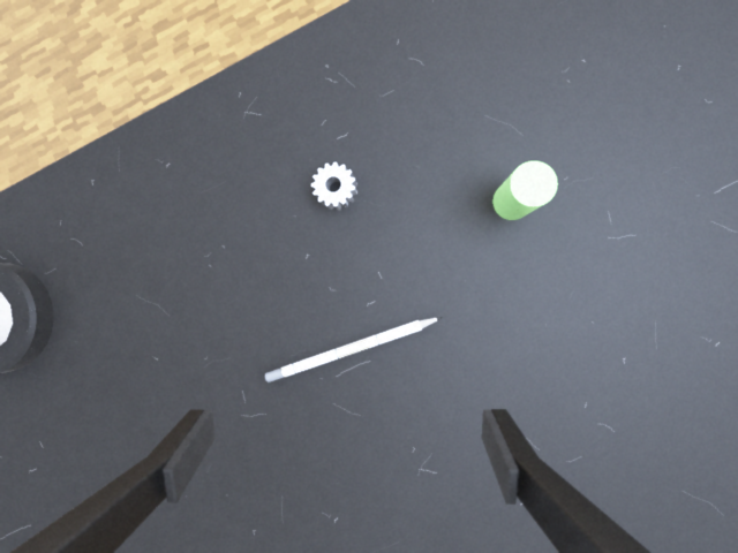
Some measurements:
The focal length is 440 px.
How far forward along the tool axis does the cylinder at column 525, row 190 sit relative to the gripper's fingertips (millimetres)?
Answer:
About 169 mm
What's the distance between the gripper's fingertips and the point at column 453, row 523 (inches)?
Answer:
About 10.1 in
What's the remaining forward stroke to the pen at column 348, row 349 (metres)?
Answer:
About 0.194 m
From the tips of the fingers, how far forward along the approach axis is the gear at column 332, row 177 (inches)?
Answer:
About 8.9 in
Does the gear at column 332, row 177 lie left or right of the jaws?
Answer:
Left
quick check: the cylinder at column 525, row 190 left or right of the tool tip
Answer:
Right
